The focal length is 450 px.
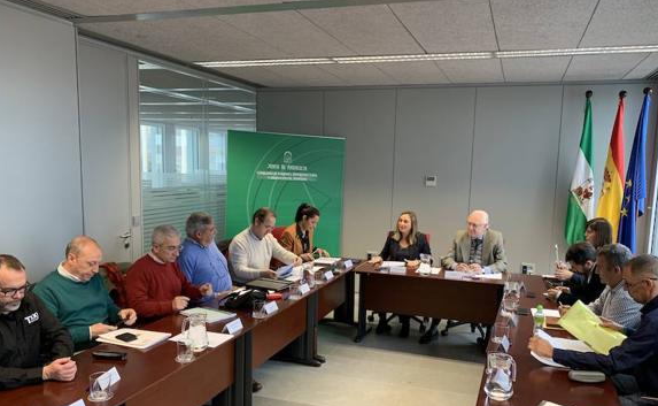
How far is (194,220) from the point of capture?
11.4ft

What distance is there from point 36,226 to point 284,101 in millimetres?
3842

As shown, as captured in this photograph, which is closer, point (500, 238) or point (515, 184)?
point (500, 238)

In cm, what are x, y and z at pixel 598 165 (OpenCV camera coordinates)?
(309, -43, 513)

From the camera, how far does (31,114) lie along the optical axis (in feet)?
10.1

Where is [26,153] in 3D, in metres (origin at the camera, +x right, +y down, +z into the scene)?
(-2.01, -0.33, 3.05)

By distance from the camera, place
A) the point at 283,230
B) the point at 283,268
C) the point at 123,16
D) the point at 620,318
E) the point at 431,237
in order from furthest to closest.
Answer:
the point at 431,237
the point at 283,230
the point at 283,268
the point at 123,16
the point at 620,318

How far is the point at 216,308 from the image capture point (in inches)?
119

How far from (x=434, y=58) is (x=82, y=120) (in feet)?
10.2

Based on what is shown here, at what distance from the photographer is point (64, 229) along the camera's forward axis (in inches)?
133

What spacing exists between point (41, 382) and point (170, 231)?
1.23 metres

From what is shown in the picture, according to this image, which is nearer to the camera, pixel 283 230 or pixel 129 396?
pixel 129 396

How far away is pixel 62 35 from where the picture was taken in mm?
3271

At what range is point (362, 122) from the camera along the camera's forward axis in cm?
604

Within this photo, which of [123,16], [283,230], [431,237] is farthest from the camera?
[431,237]

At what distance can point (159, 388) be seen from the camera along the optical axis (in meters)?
2.03

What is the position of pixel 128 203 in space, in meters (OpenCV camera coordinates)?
(-1.88, 0.00, 4.29)

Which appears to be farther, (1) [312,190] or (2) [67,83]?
(1) [312,190]

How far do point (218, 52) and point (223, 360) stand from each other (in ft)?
9.08

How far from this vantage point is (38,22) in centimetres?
309

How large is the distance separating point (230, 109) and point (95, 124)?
7.07 ft

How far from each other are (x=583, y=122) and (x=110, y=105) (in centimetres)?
496

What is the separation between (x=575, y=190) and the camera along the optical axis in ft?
16.6
